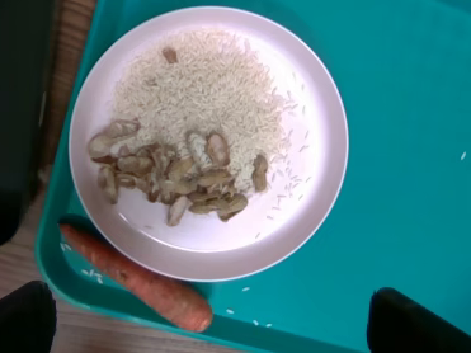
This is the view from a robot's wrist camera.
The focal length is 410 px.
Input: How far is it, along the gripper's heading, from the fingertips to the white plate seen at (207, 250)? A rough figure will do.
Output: 0.18 meters
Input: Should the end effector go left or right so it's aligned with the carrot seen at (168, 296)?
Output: left
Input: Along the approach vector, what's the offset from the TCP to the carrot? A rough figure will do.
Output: 0.15 meters
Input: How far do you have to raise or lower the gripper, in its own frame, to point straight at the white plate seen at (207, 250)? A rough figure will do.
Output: down: 0.12 meters
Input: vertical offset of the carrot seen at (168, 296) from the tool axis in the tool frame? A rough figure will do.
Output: down: 0.14 meters
